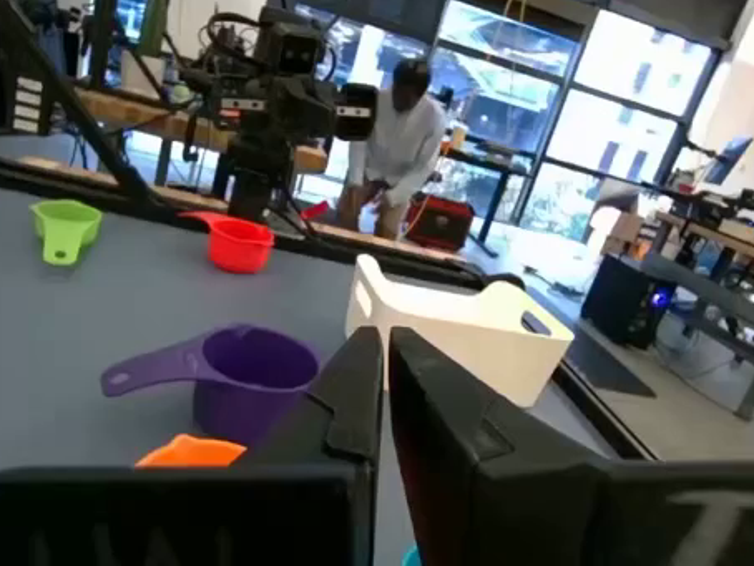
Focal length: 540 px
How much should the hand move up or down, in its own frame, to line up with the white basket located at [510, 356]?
down: 18.5 centimeters

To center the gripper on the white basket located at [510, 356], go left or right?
right

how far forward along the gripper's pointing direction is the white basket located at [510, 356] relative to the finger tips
around 31.9 centimeters

